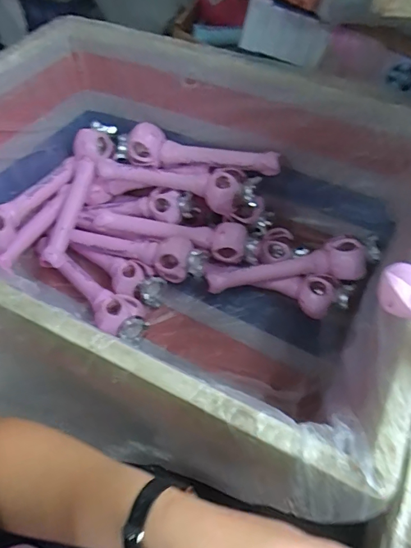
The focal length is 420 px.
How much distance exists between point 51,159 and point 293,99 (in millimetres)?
554

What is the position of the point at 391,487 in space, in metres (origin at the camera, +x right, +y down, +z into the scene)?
(0.151, 0.173, 0.344)

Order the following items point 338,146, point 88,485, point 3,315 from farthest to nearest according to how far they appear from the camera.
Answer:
point 338,146 > point 3,315 > point 88,485

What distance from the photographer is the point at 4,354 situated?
500 millimetres

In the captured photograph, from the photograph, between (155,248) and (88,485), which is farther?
(155,248)

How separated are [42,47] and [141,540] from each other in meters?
0.86

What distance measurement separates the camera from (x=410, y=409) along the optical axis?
15.17 inches

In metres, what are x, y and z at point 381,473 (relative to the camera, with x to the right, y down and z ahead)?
(0.145, 0.165, 0.350)

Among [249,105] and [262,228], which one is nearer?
[249,105]

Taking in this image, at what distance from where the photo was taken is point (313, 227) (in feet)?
3.15

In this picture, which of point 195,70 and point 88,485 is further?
point 195,70

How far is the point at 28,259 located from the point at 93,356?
63.9 centimetres

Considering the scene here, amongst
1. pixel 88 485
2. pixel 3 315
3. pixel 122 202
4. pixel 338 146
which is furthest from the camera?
pixel 122 202

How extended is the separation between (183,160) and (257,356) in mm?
442

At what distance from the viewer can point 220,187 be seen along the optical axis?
35.04 inches

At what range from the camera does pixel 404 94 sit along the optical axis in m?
0.76

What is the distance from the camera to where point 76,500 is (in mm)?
280

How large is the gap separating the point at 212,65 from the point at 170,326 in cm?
52.2

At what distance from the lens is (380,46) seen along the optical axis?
73.9cm

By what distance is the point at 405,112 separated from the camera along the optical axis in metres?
0.70

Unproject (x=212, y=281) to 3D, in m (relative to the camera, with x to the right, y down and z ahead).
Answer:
(0.015, 0.016, 0.906)

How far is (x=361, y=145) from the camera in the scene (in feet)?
2.49

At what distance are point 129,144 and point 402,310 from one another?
0.69 m
